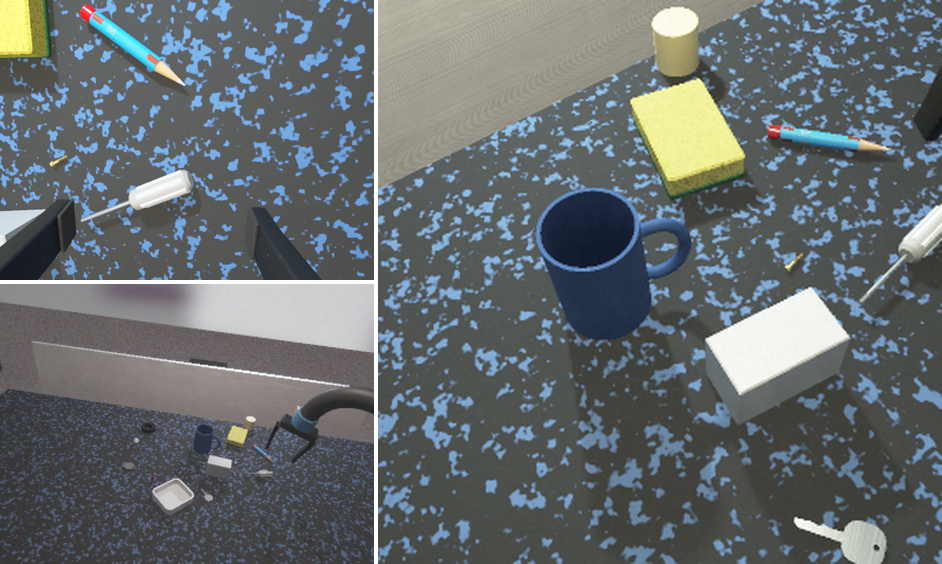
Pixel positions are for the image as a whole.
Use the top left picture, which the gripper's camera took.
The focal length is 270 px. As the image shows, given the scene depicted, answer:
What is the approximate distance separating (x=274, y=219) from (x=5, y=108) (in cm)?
28.5

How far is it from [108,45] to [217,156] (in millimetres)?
140

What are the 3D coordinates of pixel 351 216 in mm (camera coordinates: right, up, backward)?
(138, -65, -229)

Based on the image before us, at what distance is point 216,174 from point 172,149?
47 millimetres

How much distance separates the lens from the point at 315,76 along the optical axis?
0.217m

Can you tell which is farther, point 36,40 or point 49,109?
point 49,109

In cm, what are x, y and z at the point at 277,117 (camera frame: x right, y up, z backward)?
(7.5, 1.9, -22.7)

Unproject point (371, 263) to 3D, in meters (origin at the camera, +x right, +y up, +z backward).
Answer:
(0.157, -0.105, -0.232)

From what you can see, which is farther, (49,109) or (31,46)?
(49,109)

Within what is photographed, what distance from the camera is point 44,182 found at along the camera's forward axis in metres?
0.281

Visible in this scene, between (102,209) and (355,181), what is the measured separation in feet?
0.762

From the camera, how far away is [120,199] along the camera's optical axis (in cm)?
26.8

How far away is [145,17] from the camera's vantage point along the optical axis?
0.234 meters

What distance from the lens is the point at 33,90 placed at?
0.873 ft

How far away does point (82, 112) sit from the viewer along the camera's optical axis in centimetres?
26.0

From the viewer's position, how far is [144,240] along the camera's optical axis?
0.886 feet

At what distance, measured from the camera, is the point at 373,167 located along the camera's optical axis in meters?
0.220

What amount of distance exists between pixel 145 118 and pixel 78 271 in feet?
0.612

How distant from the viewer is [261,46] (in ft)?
0.725

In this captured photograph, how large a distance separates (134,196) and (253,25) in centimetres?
17.7

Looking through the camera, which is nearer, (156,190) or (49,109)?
(156,190)
